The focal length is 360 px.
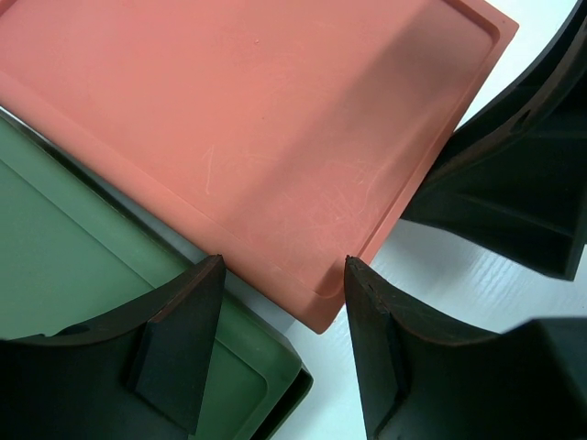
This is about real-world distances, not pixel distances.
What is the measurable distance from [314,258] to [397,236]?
10.1 centimetres

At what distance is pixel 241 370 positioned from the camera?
142 millimetres

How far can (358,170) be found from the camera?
16.0 cm

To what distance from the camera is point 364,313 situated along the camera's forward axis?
0.104m

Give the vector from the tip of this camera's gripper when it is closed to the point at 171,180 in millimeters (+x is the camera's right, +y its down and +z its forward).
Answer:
(-46, -35, 1)

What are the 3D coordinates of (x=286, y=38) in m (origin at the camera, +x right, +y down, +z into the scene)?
(-0.005, -0.085, 0.167)

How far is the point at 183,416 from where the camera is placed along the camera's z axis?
100 millimetres

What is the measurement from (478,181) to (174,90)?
134 millimetres

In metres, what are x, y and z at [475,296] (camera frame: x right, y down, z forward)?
(0.117, 0.050, 0.233)

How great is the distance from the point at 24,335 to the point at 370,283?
0.434ft

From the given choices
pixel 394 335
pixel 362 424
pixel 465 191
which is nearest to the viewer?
pixel 394 335

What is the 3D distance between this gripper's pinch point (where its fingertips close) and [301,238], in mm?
14

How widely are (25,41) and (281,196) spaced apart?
12.8cm

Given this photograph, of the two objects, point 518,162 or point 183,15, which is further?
point 183,15

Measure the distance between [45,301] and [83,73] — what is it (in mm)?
96

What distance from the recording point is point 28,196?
0.472 ft

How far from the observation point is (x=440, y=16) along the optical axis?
178 mm

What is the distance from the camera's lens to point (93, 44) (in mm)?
156

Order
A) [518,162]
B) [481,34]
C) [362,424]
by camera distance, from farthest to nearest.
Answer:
[362,424] → [481,34] → [518,162]

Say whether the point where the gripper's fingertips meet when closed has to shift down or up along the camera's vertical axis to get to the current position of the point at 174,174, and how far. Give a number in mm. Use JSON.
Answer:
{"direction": "up", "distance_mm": 38}

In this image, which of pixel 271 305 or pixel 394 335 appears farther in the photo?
pixel 271 305

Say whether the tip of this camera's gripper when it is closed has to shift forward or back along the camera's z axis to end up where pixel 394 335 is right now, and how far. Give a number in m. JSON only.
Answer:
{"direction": "back", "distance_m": 0.074}

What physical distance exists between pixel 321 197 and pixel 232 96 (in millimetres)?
60

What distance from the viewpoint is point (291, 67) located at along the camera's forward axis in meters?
0.164

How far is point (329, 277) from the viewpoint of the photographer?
151mm

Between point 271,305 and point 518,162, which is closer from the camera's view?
point 518,162

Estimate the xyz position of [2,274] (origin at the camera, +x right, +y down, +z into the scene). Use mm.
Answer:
(-115, 21, 139)
